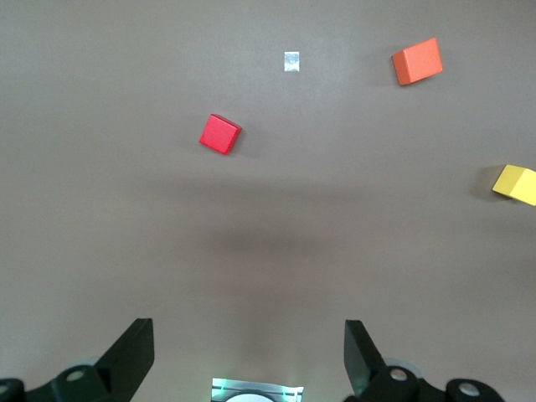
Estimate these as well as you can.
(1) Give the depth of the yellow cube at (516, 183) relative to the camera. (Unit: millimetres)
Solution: About 525 millimetres from the camera.
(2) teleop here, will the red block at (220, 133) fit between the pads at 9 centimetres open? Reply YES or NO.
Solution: YES
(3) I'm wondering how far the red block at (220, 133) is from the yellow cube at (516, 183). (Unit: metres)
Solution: It's about 0.486 metres.
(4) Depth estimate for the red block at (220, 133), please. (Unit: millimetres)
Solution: That's 511 millimetres.
